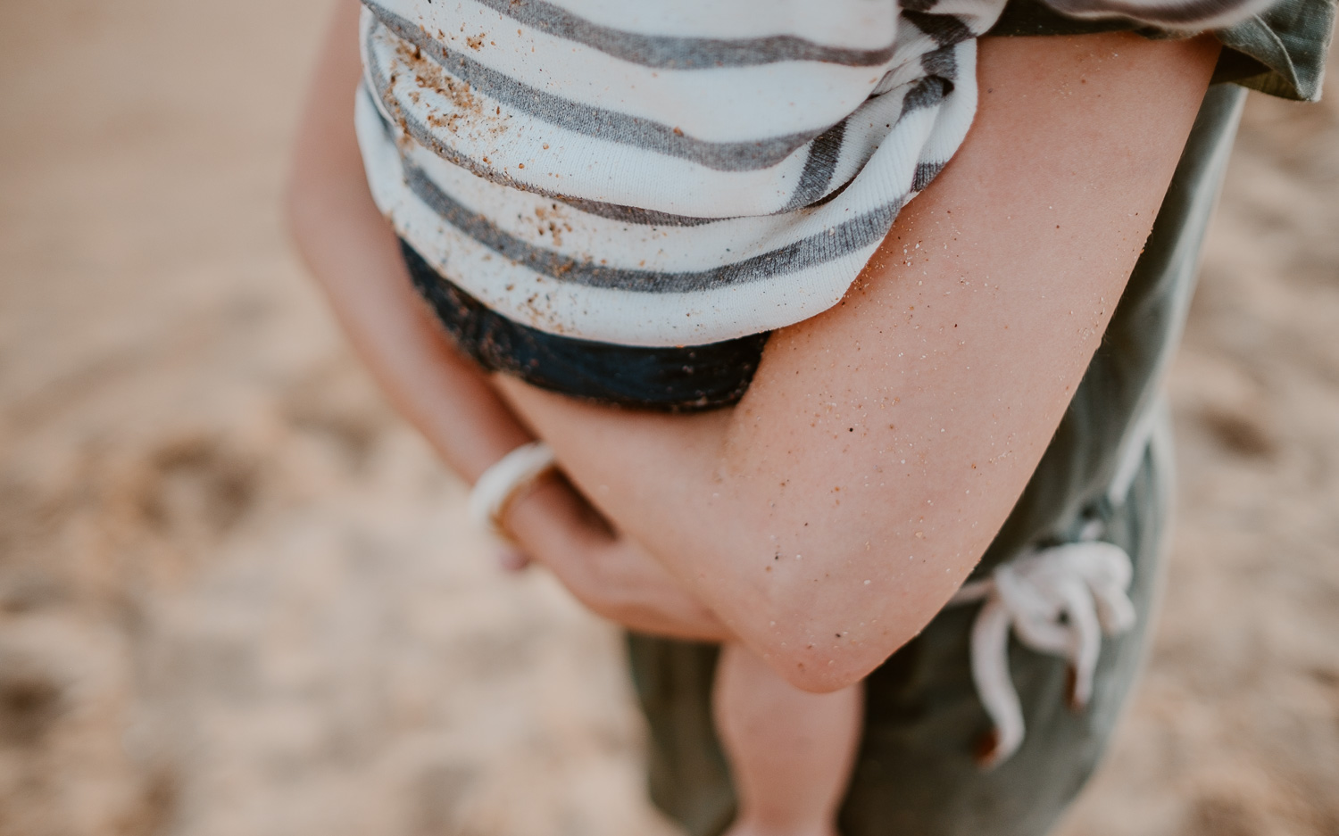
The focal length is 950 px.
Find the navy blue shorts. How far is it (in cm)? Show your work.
Position in the image: (591, 359)
Edge pixels: (414, 284), (744, 393)
Size in the image = sqrt((744 - 414)^2 + (393 - 284)^2) = 348 px
Physical size: about 14.4 cm
Depth = focal length * physical size / size in the image = 950 * 14.4 / 348 = 39.3 cm
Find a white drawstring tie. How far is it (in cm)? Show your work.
Position in the image: (1046, 624)
Edge pixels: (982, 763), (1105, 543)
Size in the image = sqrt((1105 - 982)^2 + (763 - 543)^2) = 252 px
Physical size: about 13.5 cm
Depth = focal length * physical size / size in the image = 950 * 13.5 / 252 = 50.9 cm
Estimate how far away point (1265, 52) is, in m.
0.296
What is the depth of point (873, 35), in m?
0.289
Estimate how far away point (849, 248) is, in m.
0.316
